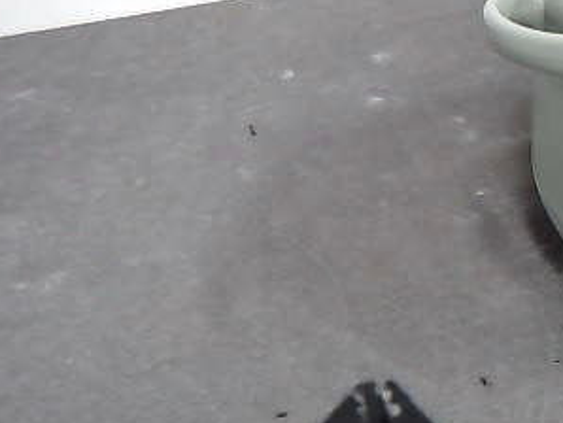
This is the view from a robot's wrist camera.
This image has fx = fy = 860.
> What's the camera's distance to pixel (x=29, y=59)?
Its depth is about 706 millimetres.
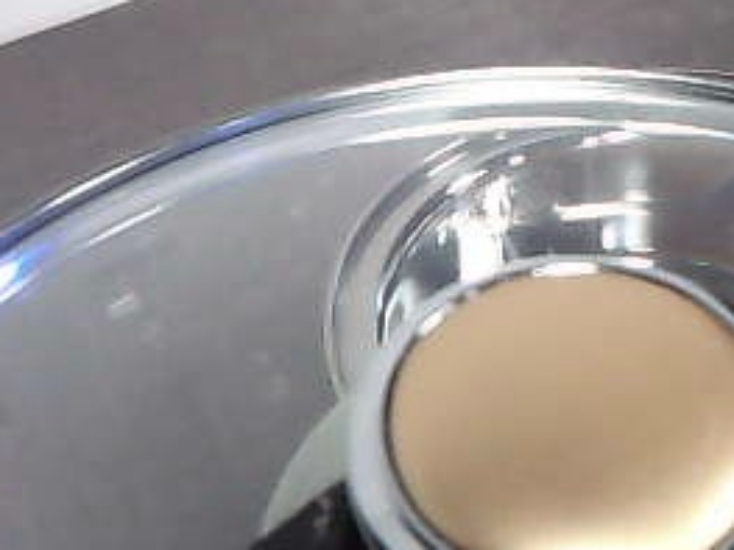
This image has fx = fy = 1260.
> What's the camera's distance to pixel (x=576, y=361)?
Its depth is about 117 millimetres.
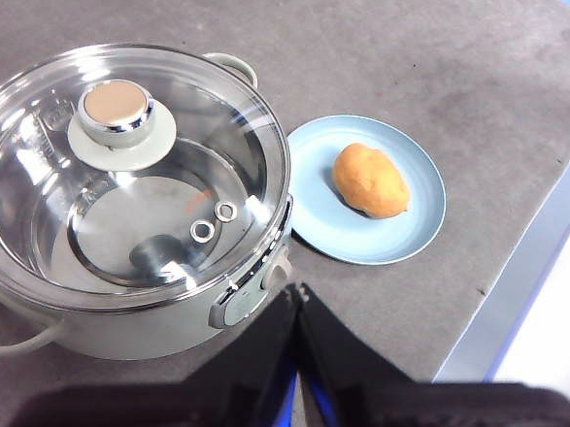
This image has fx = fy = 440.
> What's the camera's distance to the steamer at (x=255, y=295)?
Its depth is about 362 millimetres.
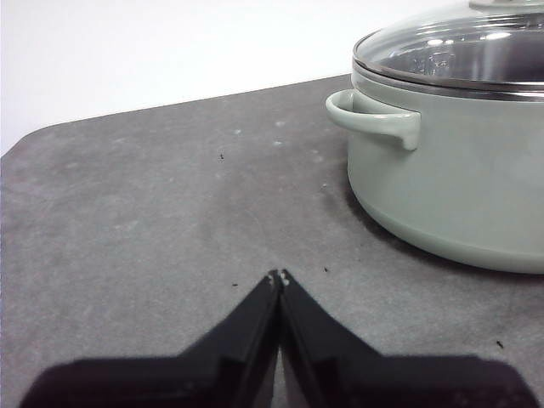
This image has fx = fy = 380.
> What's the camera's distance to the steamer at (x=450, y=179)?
Its depth is about 243 millimetres.
